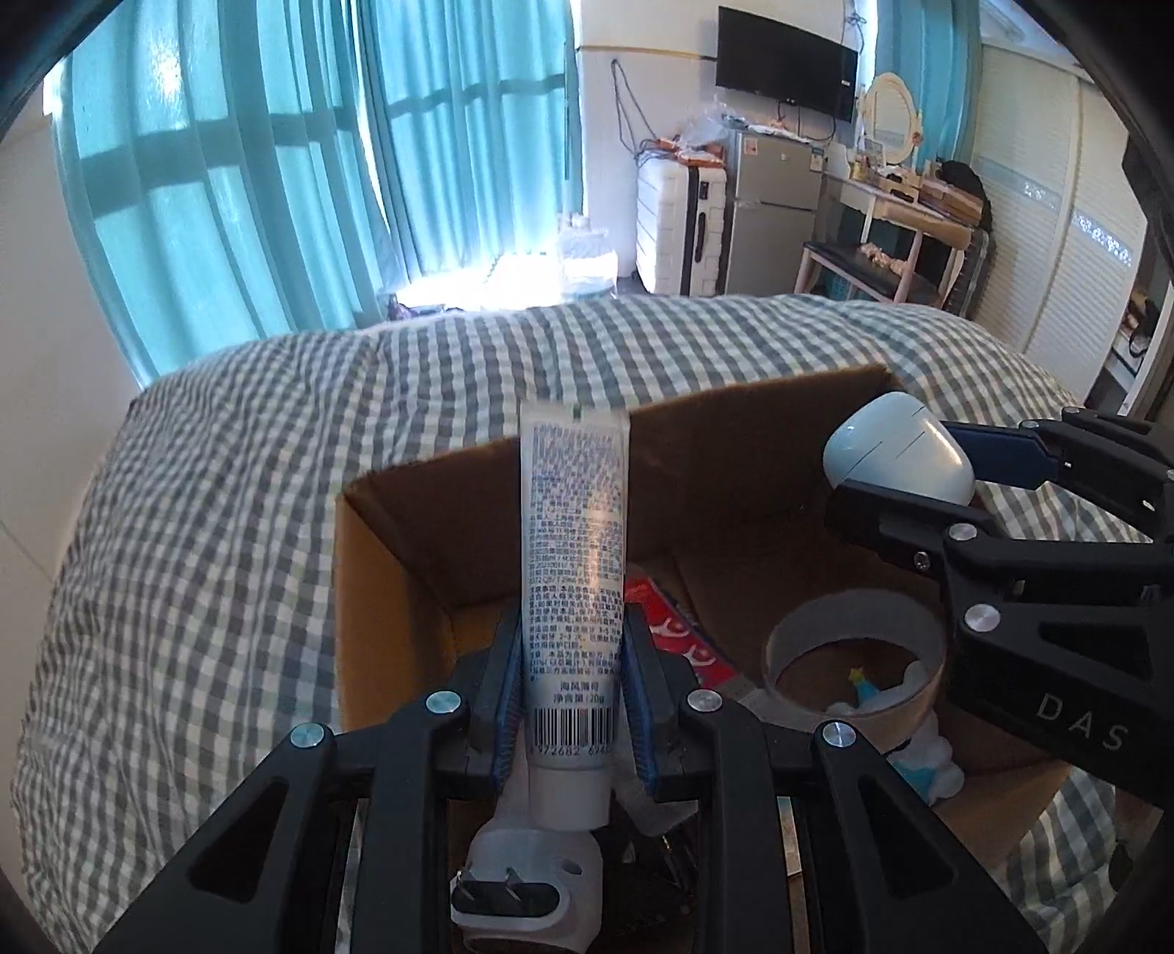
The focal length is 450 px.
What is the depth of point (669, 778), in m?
0.064
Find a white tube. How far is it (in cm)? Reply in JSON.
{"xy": [572, 455], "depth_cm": 12.1}
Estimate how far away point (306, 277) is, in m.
1.030
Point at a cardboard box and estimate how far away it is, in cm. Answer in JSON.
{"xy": [727, 488], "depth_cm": 18.5}
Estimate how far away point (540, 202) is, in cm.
175.7
